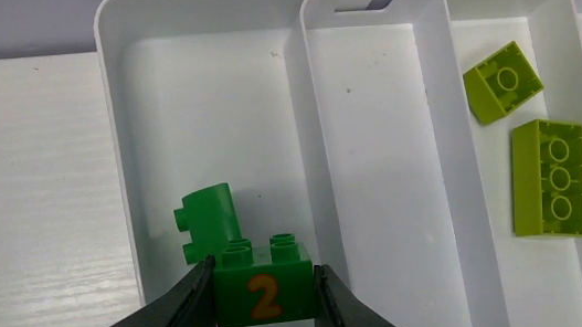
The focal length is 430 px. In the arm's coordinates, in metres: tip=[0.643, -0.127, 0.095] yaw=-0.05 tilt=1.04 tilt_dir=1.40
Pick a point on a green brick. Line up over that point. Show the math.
Green brick: at (265, 303)
Where the gripper would land: (267, 270)
Gap right in the image: about -0.002 m
Gap up in the image: about -0.010 m
Image right, in the arm's axes = (cos(yaw), sin(yaw)) = (cos(-0.05), sin(-0.05)) = (0.999, -0.050)
Image up, in the arm's axes = (-sin(yaw), cos(yaw)) = (0.050, 0.999)
Move = gap right * image right + gap up * image up = -0.002 * (0.999, -0.050) + (-0.010) * (0.050, 0.999) = (-0.002, -0.010) m
Goal = tip + move = (0.643, -0.127) + (-0.002, -0.010) = (0.641, -0.137) m
Distance to move = sqrt((-0.002)^2 + (-0.010)^2) = 0.010 m
Lined up before the move (within 0.02 m)? 0.010 < 0.02, so yes
